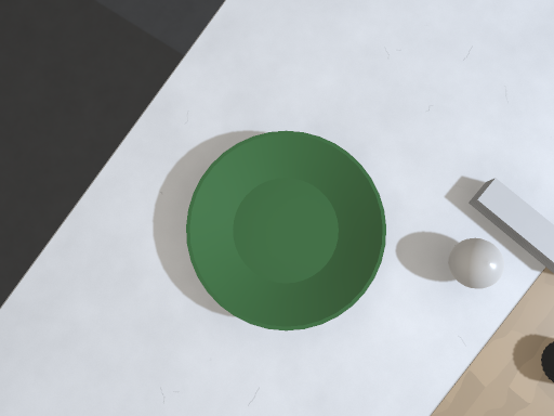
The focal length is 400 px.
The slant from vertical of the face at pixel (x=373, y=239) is 53 deg.
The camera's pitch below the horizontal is 82 deg.
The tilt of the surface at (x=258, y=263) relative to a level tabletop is 0 deg.
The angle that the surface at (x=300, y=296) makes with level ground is 32 deg.
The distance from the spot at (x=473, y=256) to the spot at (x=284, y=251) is 14.6 cm.
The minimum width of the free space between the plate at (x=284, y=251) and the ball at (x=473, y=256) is 5.4 cm.
